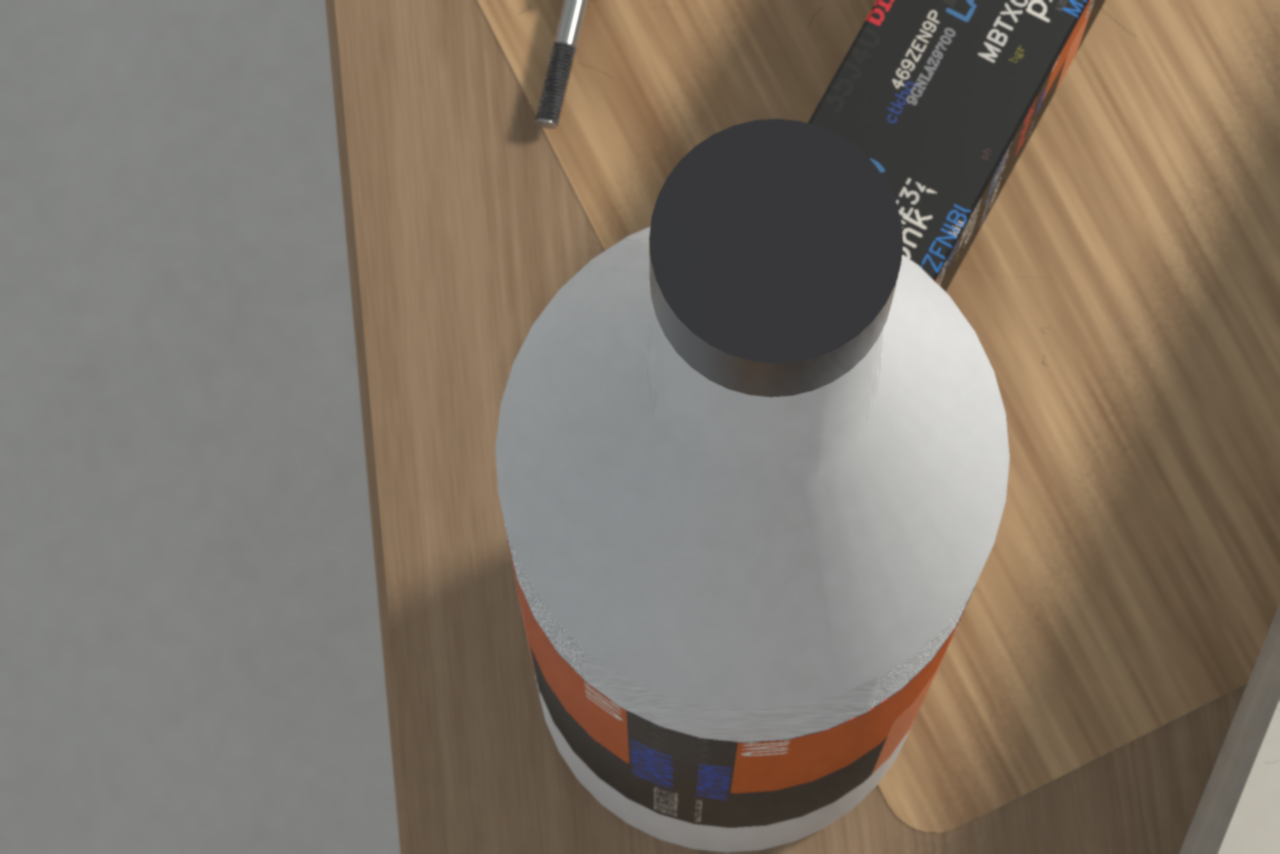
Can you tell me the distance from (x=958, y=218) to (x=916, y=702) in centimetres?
11.1

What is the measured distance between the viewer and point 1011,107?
2.333ft

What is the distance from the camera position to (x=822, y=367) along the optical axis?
44.5 cm

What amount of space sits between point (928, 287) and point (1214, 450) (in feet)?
0.68

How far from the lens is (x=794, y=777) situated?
0.63m

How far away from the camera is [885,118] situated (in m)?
0.71

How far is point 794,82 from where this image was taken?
76.1cm

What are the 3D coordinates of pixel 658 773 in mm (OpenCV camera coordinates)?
(3, 59, 634)

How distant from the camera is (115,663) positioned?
1605 millimetres

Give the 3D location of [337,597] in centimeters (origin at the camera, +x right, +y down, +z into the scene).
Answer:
(-13.0, 7.3, 161.1)

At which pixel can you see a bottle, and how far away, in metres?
(748, 493), 0.502 metres

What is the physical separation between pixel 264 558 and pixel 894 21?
3.065 feet

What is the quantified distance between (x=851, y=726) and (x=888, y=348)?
9.9 cm

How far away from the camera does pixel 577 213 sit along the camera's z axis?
2.480 feet

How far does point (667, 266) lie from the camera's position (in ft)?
1.45

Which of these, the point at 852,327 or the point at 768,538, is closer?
the point at 852,327

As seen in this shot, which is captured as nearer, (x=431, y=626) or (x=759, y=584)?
(x=759, y=584)

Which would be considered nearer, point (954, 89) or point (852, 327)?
point (852, 327)
